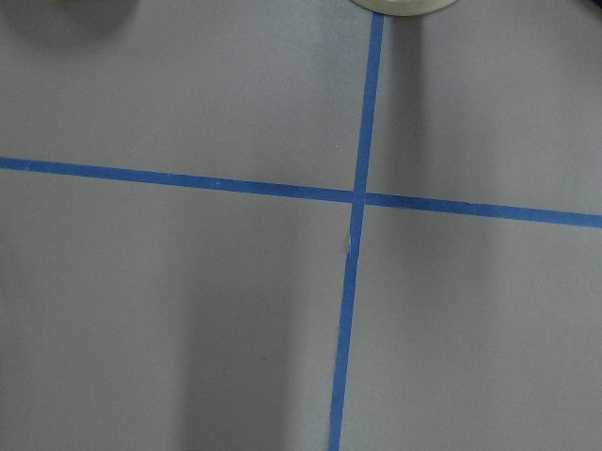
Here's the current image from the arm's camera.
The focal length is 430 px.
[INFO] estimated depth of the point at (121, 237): 36.9 centimetres
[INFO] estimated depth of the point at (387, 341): 34.9 centimetres
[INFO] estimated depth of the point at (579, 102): 35.2 centimetres
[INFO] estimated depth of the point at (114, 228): 37.0 centimetres
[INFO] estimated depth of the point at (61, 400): 36.2 centimetres
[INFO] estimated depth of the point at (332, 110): 36.4 centimetres
